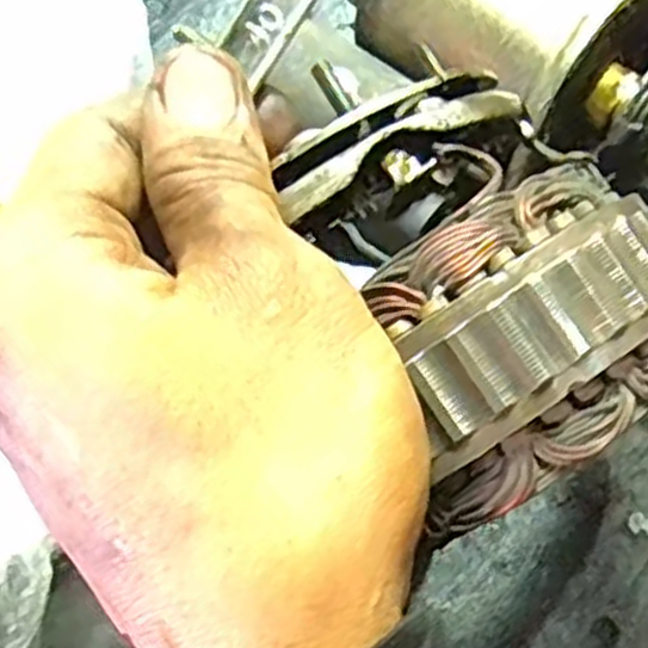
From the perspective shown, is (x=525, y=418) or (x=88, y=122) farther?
(x=88, y=122)

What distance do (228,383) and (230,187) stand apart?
0.154 feet

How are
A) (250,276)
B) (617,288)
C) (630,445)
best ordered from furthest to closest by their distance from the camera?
(630,445) > (617,288) > (250,276)

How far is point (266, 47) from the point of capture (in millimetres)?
206

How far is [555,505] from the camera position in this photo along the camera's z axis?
0.264 meters

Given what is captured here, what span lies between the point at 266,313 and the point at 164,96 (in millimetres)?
62

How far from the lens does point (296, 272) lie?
15.4 cm

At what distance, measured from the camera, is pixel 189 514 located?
5.51 inches

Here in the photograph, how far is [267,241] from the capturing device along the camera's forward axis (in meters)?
0.160

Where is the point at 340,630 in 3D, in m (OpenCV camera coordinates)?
(0.003, 0.048, 0.138)

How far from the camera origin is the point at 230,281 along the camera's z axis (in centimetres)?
15.4

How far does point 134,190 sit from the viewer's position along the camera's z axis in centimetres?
18.8

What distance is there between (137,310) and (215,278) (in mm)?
14

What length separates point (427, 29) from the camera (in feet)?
0.942

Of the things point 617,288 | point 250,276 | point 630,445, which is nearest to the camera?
point 250,276

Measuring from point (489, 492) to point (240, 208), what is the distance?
73 mm

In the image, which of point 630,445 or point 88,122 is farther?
point 630,445

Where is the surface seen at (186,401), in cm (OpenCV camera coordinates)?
(-2.1, 1.2, 14.4)

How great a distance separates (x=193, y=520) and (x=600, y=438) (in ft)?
0.268

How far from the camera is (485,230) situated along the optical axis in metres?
0.183

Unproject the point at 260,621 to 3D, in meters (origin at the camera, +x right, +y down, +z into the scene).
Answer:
(-0.009, 0.045, 0.136)

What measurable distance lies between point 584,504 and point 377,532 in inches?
5.42
